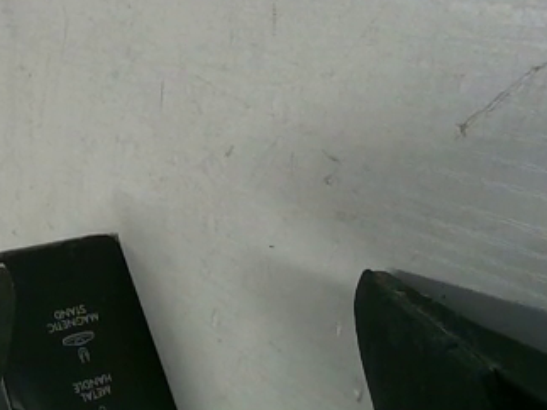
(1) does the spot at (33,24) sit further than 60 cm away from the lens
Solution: no
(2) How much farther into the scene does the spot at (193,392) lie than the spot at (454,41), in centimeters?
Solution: 8.1
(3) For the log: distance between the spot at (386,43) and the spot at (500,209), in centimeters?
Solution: 4.1
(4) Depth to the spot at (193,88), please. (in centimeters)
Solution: 19.2
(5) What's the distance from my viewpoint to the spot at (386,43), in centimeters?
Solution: 14.3
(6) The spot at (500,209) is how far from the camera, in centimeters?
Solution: 13.0
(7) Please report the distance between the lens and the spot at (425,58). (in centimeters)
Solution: 13.7
